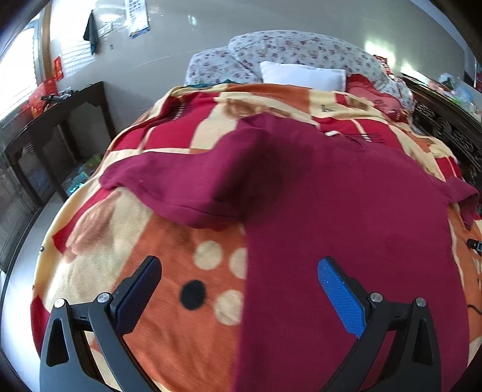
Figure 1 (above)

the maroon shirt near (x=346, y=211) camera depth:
21.5 cm
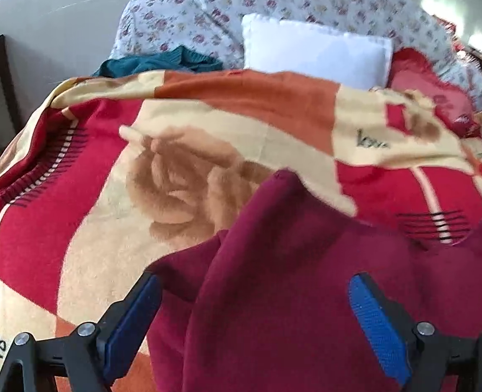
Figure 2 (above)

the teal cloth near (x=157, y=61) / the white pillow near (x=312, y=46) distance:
36.7 cm
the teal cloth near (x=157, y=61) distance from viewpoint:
50.8 cm
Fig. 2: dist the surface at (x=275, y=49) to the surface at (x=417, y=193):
46.9 cm
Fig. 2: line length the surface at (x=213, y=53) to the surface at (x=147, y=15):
24.5 cm
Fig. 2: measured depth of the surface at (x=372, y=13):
53.8 cm
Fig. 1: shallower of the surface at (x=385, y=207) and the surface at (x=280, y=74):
the surface at (x=385, y=207)
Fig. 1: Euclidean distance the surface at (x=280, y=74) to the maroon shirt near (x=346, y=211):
74.1 cm
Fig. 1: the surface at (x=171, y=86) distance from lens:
110.4 cm
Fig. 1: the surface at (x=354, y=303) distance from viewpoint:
6.1 cm
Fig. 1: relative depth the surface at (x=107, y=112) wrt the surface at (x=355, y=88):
57.3 cm
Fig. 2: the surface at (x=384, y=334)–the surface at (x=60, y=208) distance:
24.9 cm
